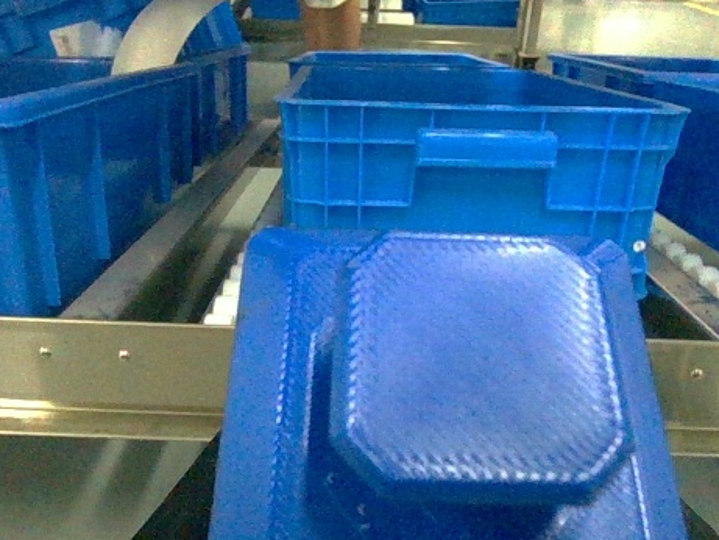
The depth of the steel rail @ (x=35, y=369) is 464 mm.
The camera sees the crate @ (x=470, y=174) at a depth of 490 mm.
Of the point at (x=612, y=378) and the point at (x=378, y=189), the one with the larger depth is the point at (x=378, y=189).
Relative to the camera, the point at (x=77, y=10) sits at a depth of 872 mm.
Taking depth into account, the steel rail @ (x=35, y=369) and the crate @ (x=470, y=174) are 359 mm apart.
The point at (x=77, y=10) lies at a distance from the point at (x=378, y=189) of about 627 mm.
